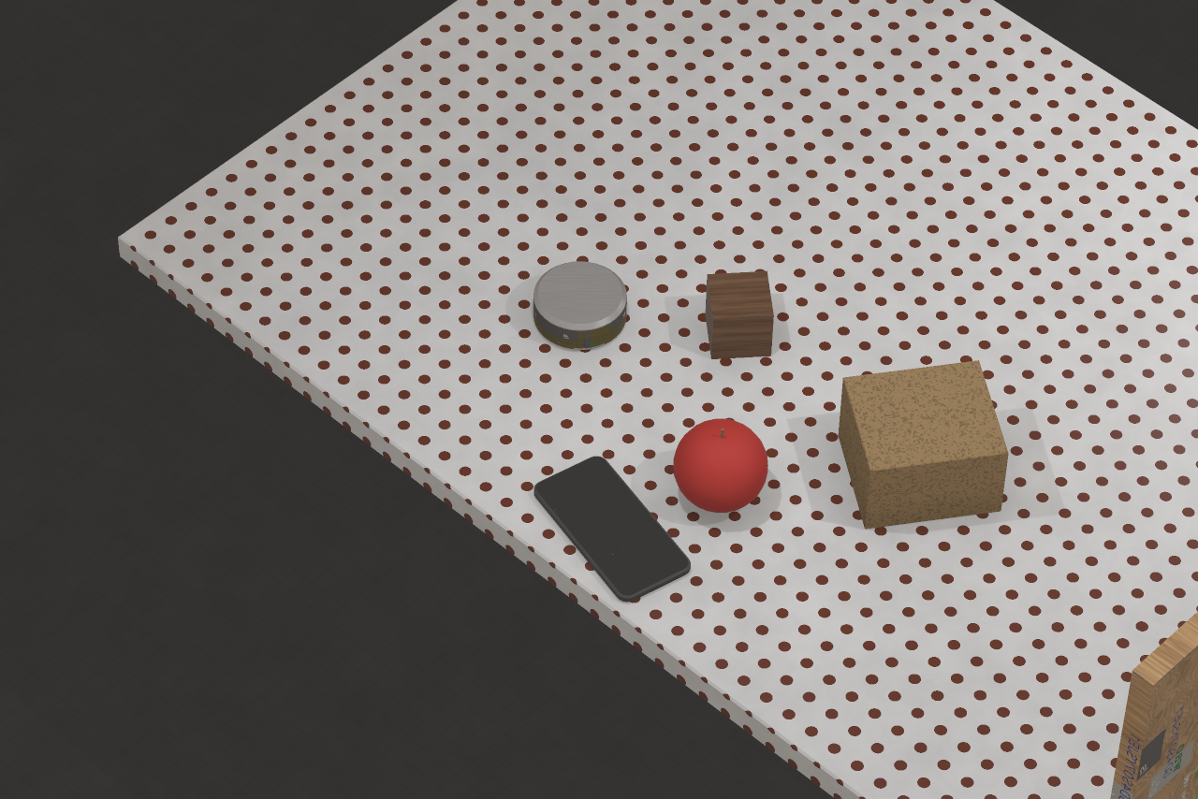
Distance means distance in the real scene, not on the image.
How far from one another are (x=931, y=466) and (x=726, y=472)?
0.582 ft

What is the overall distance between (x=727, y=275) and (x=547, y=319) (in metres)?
0.168

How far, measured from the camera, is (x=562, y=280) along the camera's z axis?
3965mm

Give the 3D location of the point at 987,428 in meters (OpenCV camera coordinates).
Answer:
(0.339, 0.025, 3.794)

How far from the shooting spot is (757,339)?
3935 millimetres

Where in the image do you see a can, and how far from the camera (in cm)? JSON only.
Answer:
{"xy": [579, 305], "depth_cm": 394.5}

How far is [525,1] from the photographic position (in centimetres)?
425.7

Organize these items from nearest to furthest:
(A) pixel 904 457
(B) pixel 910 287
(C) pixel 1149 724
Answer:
1. (C) pixel 1149 724
2. (A) pixel 904 457
3. (B) pixel 910 287

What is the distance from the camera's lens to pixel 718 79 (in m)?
4.189

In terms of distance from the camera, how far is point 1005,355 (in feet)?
12.989

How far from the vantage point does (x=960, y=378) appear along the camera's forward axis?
383.2cm

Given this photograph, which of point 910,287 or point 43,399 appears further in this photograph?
point 43,399

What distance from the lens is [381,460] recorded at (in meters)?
4.865

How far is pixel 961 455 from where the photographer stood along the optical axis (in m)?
3.773

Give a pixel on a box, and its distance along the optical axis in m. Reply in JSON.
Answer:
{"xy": [922, 444], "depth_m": 3.781}

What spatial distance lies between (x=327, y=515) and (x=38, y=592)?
329 millimetres

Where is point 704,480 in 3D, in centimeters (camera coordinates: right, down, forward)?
(9.1, 7.0, 378.1)

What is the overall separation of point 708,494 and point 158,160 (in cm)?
155.9

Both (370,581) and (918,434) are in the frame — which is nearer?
(918,434)
